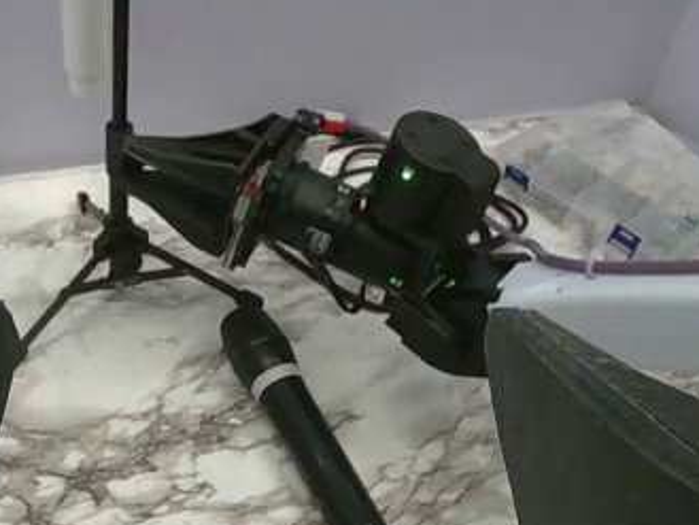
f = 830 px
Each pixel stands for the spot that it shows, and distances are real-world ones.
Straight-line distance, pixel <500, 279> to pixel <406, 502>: 164 mm.
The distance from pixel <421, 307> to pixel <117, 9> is 270 mm.
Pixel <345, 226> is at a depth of 547 mm.
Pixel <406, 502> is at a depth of 565 mm.
